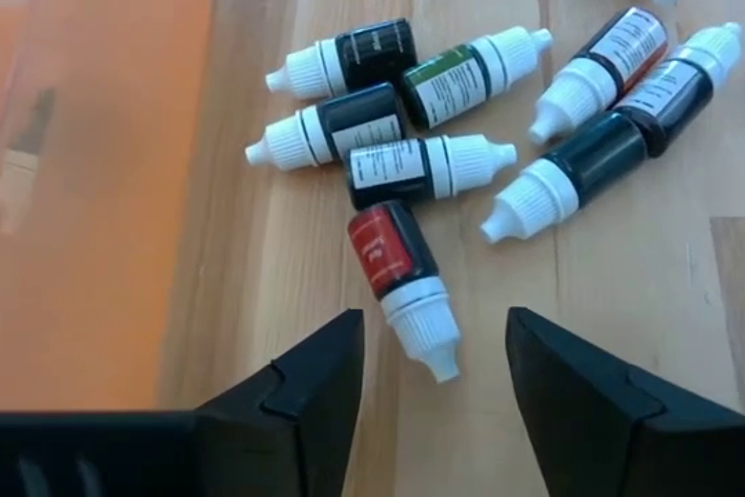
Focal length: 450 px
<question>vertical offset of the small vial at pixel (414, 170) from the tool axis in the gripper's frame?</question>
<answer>Up by 0.035 m</answer>
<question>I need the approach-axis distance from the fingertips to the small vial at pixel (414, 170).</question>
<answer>0.025 m</answer>
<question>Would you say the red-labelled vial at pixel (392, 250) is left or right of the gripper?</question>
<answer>Left</answer>
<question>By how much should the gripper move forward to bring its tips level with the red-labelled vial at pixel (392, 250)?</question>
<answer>0.012 m</answer>
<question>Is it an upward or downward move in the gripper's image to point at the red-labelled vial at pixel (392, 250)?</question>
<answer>Up</answer>
